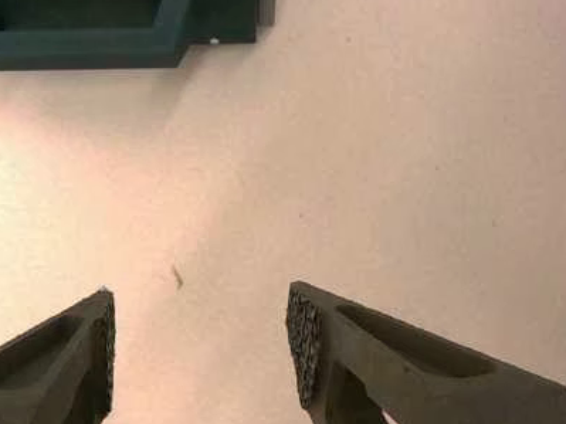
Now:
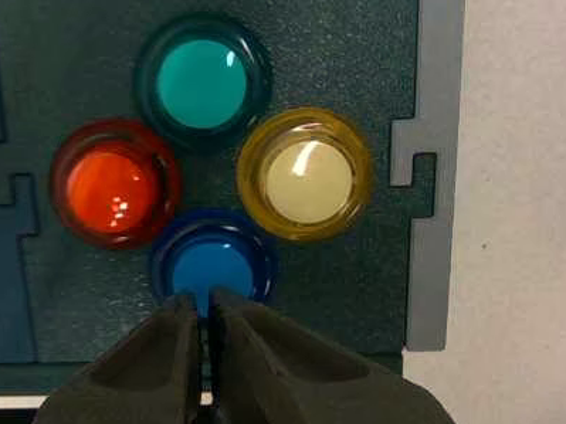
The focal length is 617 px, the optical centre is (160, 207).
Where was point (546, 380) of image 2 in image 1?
[401, 133]
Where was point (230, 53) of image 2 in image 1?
out of view
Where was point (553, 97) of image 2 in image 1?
out of view
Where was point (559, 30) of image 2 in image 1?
out of view
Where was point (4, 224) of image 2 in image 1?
out of view
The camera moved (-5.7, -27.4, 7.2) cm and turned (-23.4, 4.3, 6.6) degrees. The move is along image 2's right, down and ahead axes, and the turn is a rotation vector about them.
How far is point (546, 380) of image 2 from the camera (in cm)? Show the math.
Same point in image 1: (401, 133)
Lens distortion: small
Corrected for the turn = (401, 133) rotated by (23.4, -4.3, -6.6) degrees = (355, -176)
Disparity in y = -176 - 380 = -556 px
Pixels from centre = -176 - 207 = -383 px
Depth = (focal length * move down - pixels from centre * move ahead) / disparity = (617 * (-27.4) - (-383) * 7.2) / (-556) = (-16905.8 - (-2757.6)) / (-556) = -14148.2 / (-556) = 25.4 cm
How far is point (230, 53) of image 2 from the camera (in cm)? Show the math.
Same point in image 1: out of view, so can't triangulate
Depth by eye ~ 13.5 cm
